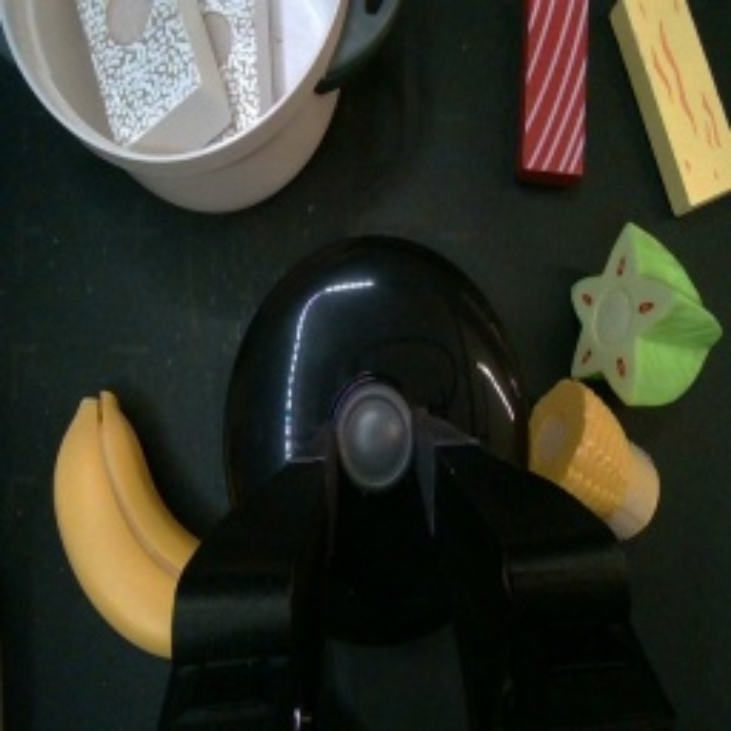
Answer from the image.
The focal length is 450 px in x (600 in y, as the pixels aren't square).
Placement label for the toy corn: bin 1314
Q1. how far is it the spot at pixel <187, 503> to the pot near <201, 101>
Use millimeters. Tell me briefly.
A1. They're about 116 mm apart.

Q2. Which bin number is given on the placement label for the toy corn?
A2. Bin 1314.

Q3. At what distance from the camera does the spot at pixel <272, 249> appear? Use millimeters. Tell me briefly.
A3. Its depth is about 192 mm.

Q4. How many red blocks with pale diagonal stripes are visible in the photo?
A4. There is one such block.

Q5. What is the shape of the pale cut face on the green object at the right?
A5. A five-pointed star.

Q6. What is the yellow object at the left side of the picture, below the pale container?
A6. It is a toy banana.

